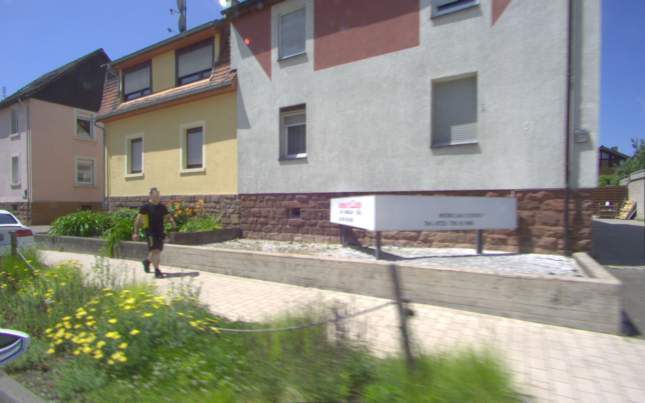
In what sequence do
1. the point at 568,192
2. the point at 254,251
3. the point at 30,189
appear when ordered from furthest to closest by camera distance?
the point at 30,189
the point at 254,251
the point at 568,192

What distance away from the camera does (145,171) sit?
1315 cm

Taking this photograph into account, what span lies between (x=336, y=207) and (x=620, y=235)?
9.80 m

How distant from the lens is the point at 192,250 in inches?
290

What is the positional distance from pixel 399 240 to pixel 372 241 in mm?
694

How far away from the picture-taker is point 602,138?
582cm

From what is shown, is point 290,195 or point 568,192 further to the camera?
point 290,195

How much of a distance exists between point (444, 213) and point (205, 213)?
268 inches

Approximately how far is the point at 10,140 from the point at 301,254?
78.0 ft

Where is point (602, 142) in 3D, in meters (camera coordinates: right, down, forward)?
(4.99, -1.11, 5.90)

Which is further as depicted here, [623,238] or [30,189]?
[30,189]

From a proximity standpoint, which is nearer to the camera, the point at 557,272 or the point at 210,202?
the point at 557,272

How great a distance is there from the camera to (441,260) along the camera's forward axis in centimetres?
576

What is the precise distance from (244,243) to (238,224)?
5.03ft

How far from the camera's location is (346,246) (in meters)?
8.22

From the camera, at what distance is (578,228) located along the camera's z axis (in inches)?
240

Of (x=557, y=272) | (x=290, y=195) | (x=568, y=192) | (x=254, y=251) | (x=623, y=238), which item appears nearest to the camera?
(x=557, y=272)

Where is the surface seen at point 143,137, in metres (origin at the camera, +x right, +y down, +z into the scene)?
(-7.21, -2.70, 13.25)

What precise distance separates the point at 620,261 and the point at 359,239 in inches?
211

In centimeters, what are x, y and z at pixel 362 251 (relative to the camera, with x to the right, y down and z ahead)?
(86, 91, 714)

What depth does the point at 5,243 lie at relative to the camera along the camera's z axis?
701 centimetres

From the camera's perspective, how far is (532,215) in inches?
254

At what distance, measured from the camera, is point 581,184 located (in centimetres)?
604
